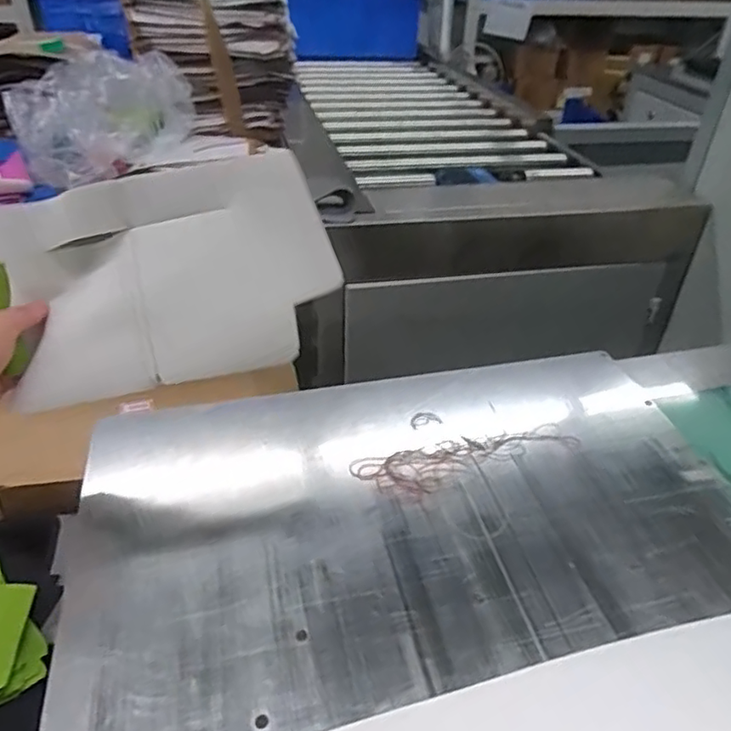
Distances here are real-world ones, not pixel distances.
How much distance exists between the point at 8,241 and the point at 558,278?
82.9cm

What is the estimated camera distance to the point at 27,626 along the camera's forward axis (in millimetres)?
599

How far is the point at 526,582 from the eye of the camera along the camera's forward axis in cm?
42.6

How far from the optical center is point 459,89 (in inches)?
67.23

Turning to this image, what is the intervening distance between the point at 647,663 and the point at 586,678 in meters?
0.04

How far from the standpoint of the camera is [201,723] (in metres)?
0.35

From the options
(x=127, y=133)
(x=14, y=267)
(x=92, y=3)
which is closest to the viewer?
(x=14, y=267)

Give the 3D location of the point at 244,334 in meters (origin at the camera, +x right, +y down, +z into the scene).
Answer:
(-0.095, -0.024, 0.479)

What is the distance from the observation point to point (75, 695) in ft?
1.17

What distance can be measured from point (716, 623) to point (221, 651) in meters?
0.32

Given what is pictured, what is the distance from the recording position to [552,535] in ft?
1.50

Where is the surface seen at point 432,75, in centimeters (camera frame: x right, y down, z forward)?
(20.2, -87.8, 184.2)

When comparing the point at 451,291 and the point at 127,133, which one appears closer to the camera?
the point at 127,133

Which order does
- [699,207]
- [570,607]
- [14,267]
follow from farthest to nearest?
[699,207], [14,267], [570,607]

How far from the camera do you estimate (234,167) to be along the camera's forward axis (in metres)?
0.49

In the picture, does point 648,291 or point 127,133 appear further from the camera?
point 648,291

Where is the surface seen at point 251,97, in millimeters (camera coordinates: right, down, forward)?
(-205, -481, 1092)

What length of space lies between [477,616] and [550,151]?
1.14m

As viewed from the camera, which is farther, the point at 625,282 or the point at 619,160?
the point at 619,160

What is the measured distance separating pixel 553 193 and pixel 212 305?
28.77 inches

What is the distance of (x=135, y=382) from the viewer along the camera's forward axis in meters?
0.46

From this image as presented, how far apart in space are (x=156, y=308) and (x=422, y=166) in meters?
0.87

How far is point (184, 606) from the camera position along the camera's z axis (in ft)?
1.33
